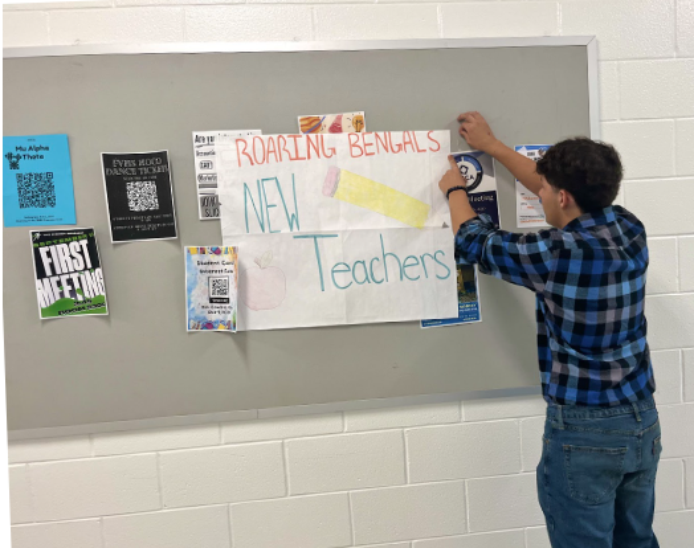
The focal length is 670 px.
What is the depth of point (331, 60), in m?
2.028
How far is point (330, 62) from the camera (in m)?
2.028
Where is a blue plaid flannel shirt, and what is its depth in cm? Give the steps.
Pixel: (578, 301)
Endpoints: (488, 216), (639, 399)
Size in the image = sqrt((639 - 488)^2 + (399 - 216)^2) = 237 px
Actual size ≈ 63.0 cm
Distance = focal length * actual size / size in the image = 670 * 63.0 / 237 = 178.1 cm
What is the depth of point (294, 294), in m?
2.059
